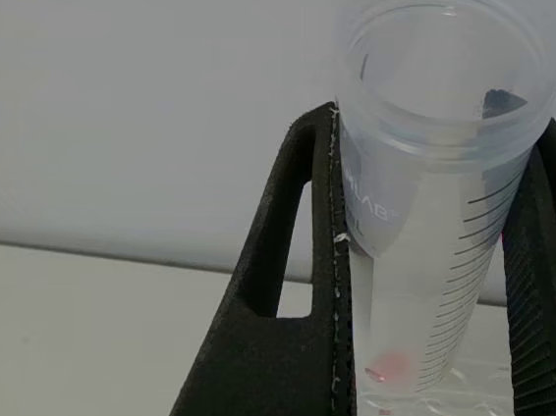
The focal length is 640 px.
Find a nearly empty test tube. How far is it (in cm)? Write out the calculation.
Pixel: (436, 180)
Edge pixels: (343, 179), (520, 179)
Size in pixels = 520 − 343 = 177 px
Physical size ≈ 2.2 cm
Distance from the camera = focal length × physical size / size in pixels = 640 × 2.2 / 177 = 8.0 cm
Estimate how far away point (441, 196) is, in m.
0.076
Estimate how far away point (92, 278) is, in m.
0.477
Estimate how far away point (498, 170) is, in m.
0.074
